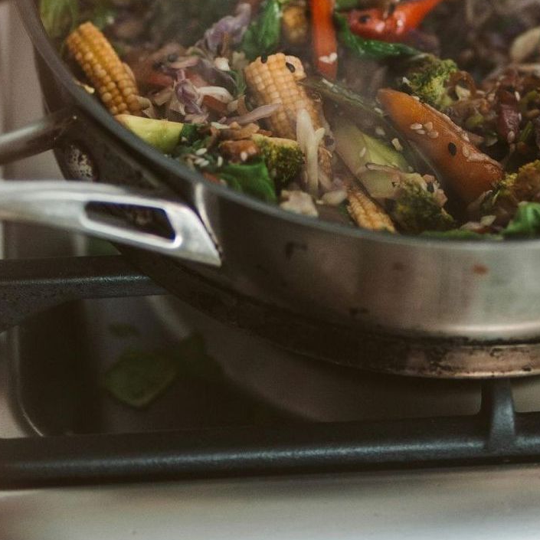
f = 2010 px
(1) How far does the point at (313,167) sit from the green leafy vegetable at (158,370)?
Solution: 79 millimetres
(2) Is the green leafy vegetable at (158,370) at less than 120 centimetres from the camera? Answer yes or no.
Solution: Yes
